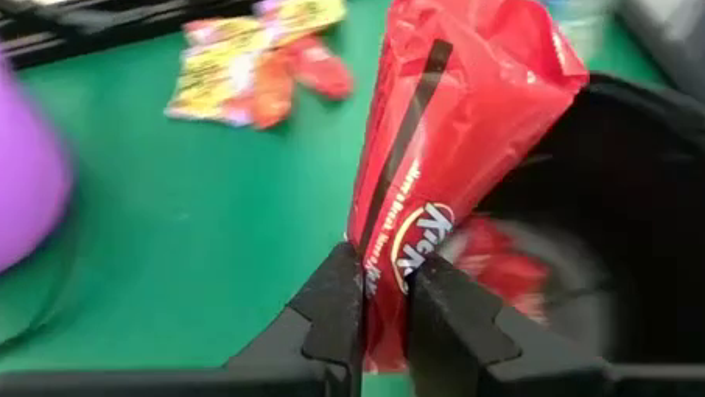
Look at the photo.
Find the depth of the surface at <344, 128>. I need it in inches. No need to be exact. I'd estimate 17 in.
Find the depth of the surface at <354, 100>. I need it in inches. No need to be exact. I'd estimate 17 in.
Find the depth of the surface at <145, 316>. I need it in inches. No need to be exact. I'd estimate 14 in.
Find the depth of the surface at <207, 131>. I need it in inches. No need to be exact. I'd estimate 17 in.
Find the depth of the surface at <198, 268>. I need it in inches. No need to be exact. I'd estimate 15 in.
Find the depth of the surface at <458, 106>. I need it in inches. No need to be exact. I'd estimate 3 in.
